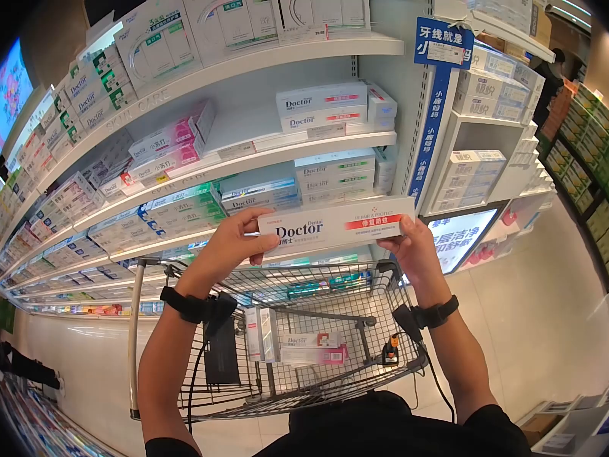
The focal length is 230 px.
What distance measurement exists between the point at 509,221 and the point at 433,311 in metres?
1.19

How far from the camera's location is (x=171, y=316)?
0.26 metres

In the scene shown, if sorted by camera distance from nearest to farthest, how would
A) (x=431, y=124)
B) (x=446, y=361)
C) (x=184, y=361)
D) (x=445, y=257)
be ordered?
1. (x=184, y=361)
2. (x=446, y=361)
3. (x=431, y=124)
4. (x=445, y=257)

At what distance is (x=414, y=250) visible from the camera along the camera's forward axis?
32.8cm

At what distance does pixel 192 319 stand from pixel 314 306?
72.2cm

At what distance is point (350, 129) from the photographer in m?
0.54

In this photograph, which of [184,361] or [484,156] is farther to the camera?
[484,156]

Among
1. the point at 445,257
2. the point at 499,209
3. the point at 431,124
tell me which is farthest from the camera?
the point at 445,257

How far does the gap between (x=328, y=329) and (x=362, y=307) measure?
6.57 inches

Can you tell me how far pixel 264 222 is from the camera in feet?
1.03

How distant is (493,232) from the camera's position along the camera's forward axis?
989mm

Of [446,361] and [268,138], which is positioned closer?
[446,361]

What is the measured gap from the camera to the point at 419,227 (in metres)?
0.34

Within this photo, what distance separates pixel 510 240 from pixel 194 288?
1.73 meters

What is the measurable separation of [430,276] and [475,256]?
4.185 feet

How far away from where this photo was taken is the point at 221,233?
292 millimetres

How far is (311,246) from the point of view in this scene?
326 millimetres

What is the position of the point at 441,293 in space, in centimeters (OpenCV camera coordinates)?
(20.9, 9.8, 30.5)

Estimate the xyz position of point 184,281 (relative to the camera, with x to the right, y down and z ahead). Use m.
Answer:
(-0.158, 0.068, 0.272)

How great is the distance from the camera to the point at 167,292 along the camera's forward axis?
0.878 ft

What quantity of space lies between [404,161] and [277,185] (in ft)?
1.21

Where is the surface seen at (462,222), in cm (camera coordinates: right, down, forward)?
(65.5, -2.9, 81.2)

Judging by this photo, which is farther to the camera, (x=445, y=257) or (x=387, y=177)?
(x=445, y=257)
